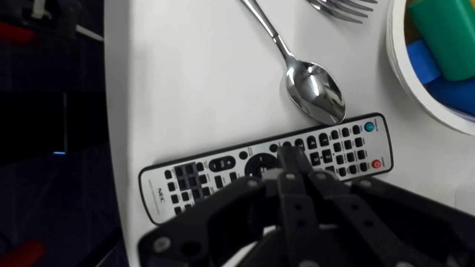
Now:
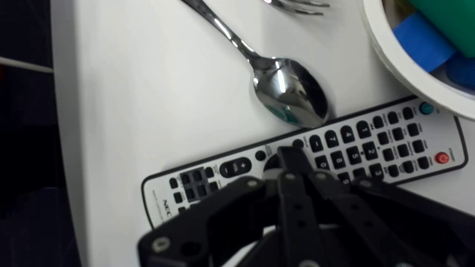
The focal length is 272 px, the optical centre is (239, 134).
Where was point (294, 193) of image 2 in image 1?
on the gripper
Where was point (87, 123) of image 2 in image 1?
[136, 95]
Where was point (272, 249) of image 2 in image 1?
on the gripper
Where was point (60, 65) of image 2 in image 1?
[112, 38]
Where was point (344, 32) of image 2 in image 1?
[370, 41]
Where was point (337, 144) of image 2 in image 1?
moved
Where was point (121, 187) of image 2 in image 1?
[165, 155]
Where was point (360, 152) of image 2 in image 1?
moved
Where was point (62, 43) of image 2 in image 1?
[115, 16]
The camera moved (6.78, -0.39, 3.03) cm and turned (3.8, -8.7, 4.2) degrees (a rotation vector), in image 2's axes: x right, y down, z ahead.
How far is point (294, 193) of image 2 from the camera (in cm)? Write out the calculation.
Match in image 1: it moves with the camera, so can't triangulate
Depth by eye ≈ 10.8 cm
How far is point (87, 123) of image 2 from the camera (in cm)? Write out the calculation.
Match in image 1: (136, 95)
Lens distortion: small
With the camera's turn undone = (136, 95) rotated by (-3.8, 8.7, -4.2) degrees = (180, 120)
Shift in x = 180 − 87 = 93 px
Pixels from centre = 180 − 239 = -59 px
Depth = (focal length × move right − pixels from centre × move ahead) ÷ shift = (272 × 6.78 − (-59) × 3.03) ÷ 93 = (1844.16 − (-178.77)) ÷ 93 = 2022.93 ÷ 93 = 21.8 cm
